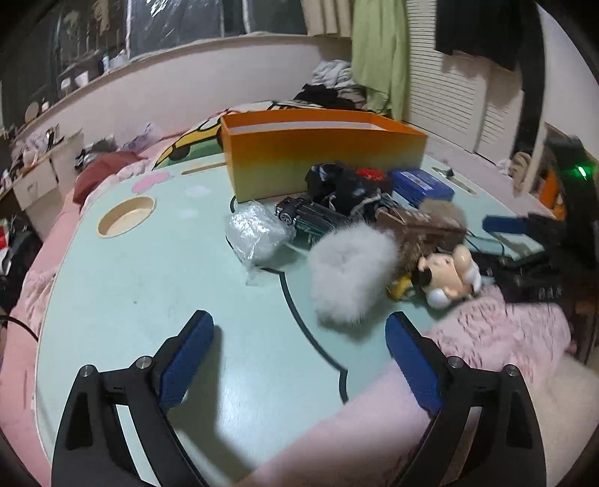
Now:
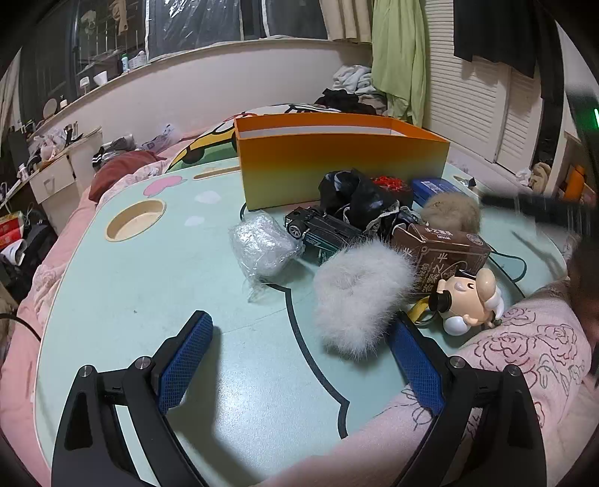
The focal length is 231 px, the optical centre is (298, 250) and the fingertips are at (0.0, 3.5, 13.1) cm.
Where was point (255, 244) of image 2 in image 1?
[250, 231]
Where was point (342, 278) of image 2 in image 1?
[334, 257]
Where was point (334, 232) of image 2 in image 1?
[322, 218]
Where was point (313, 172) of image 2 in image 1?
[299, 165]
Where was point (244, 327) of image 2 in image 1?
[243, 308]
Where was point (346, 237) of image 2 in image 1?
[333, 222]
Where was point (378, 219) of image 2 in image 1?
[361, 205]
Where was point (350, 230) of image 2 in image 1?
[336, 216]
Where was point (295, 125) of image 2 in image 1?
[281, 121]
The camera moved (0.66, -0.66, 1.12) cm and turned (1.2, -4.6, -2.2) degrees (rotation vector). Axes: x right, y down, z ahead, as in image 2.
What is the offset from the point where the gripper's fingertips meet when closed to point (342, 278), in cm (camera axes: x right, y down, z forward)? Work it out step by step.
In image 1: (334, 257)
Lens distortion: too large to triangulate
Estimated depth ~ 10.2 cm
Right of the camera = (x - centre x) * depth / focal length = (342 - 298) * 10.2 / 231 = 1.9 cm
Down from the camera = (y - centre y) * depth / focal length = (278 - 250) * 10.2 / 231 = 1.2 cm
Offset = (right, down, depth) - fingertips = (1.9, 1.2, 10.2) - (0.0, 3.5, 13.1) = (1.9, -2.3, -2.9) cm
Would closing now pinch that exact spot? no
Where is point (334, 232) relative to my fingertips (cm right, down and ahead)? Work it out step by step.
In image 1: (322, 218)
Lens distortion: small
With the camera's turn undone = (322, 218) rotated by (-1.2, 4.6, 2.2) degrees = (342, 224)
Parallax in x = 342 - 334 = 8 px, too small to triangulate
Estimated depth ~ 14.1 cm
Right of the camera = (x - centre x) * depth / focal length = (334 - 298) * 14.1 / 231 = 2.2 cm
Down from the camera = (y - centre y) * depth / focal length = (232 - 250) * 14.1 / 231 = -1.1 cm
Offset = (right, down, depth) - fingertips = (2.2, -1.1, 14.1) - (0.0, 3.5, 13.1) = (2.2, -4.6, 1.0) cm
Would closing now pinch that exact spot? no
